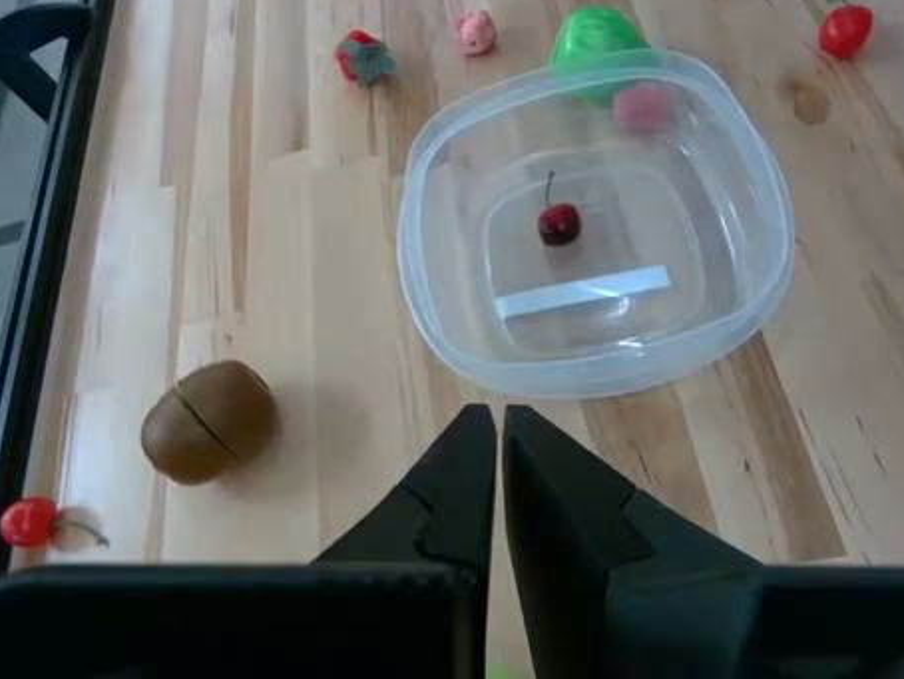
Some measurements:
object width the kiwi ... 0.06 m
the strawberry located at 361,54 est. width ... 0.03 m
closer: the cherry located at 560,220 or the strawberry located at 361,54 ... the cherry
camera-to-kiwi distance ... 0.30 m
